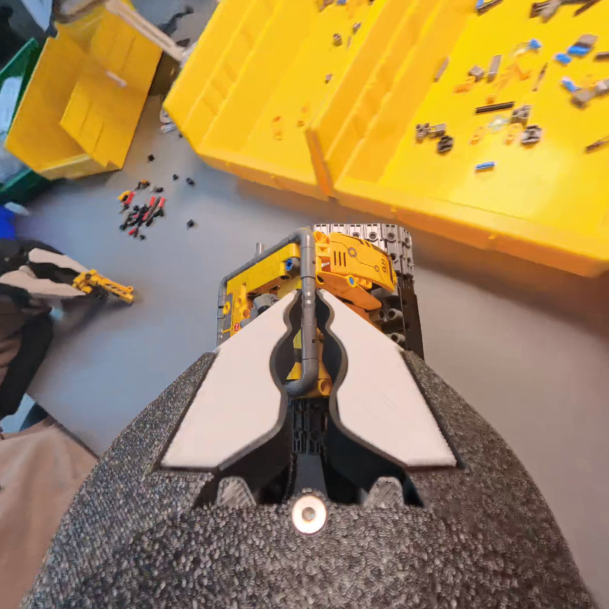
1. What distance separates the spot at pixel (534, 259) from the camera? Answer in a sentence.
In camera coordinates, the spot at pixel (534, 259) has a depth of 201 millimetres.
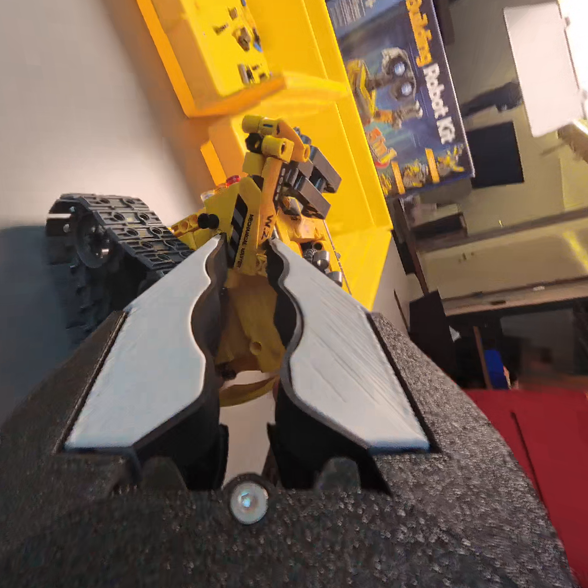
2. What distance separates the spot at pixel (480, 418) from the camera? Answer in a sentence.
In camera coordinates, the spot at pixel (480, 418) has a depth of 74 millimetres.
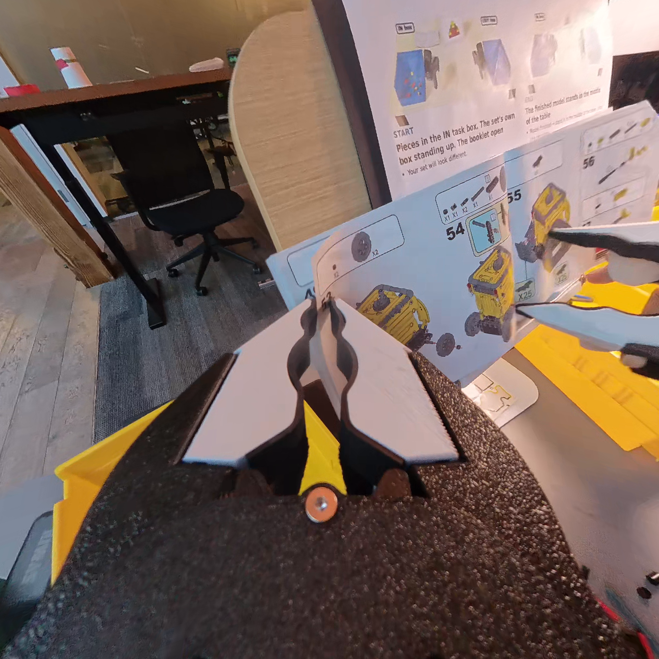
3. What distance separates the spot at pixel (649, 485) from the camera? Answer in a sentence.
In camera coordinates, the spot at pixel (649, 485) has a depth of 285 millimetres.
